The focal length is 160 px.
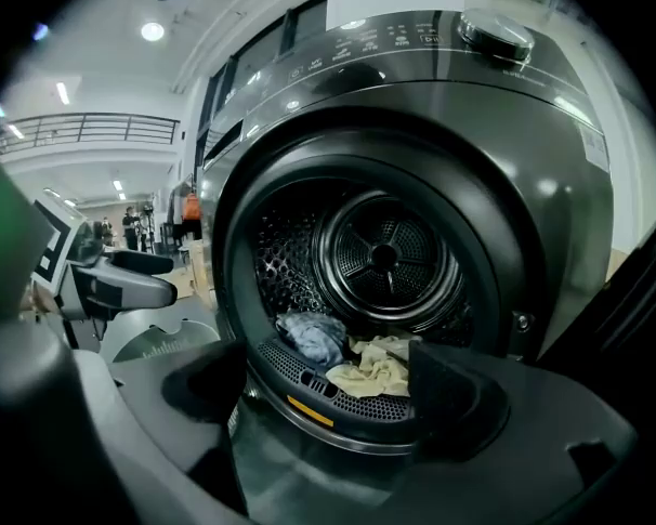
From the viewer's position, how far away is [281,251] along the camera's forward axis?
517 mm

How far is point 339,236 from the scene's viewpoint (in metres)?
0.67

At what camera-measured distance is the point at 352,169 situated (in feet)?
0.42

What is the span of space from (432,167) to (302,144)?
122mm

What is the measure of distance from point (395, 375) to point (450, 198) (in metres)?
0.23

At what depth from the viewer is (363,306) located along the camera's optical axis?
0.66m

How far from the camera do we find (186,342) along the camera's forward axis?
42.4 centimetres

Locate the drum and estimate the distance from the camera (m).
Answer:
(383,250), 0.584 m

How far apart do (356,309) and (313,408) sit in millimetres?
460

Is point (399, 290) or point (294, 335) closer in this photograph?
point (294, 335)

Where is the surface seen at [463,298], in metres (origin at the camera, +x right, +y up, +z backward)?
(0.423, -0.111, -0.420)

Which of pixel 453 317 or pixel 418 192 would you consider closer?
pixel 418 192

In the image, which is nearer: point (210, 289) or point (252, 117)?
point (252, 117)

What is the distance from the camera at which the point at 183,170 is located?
2620 mm

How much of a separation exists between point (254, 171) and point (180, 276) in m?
2.27

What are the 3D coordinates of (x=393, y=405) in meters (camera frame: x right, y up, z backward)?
(0.102, -0.220, -0.195)

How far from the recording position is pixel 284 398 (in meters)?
0.27

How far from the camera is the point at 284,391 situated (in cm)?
26.4
